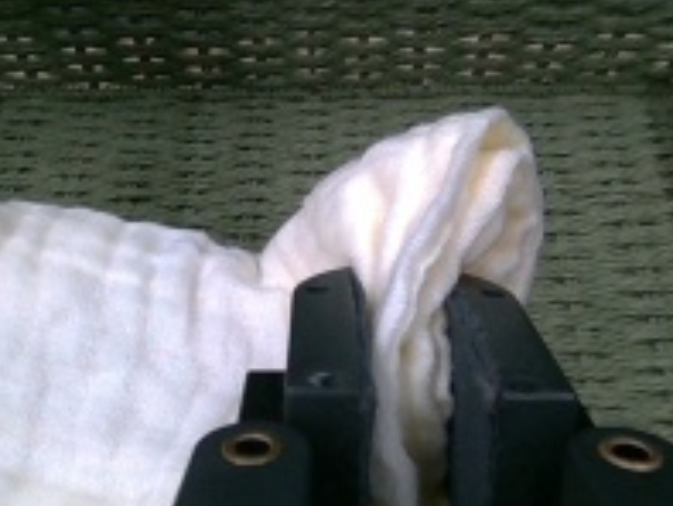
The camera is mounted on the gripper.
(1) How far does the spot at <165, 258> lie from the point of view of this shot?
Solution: 10.3 cm.
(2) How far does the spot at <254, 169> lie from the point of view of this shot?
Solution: 32.5 cm.
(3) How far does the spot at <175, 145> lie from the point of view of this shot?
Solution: 33.1 cm.
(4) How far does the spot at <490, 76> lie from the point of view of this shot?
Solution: 34.1 cm.
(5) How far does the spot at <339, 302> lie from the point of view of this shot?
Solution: 8.8 cm.
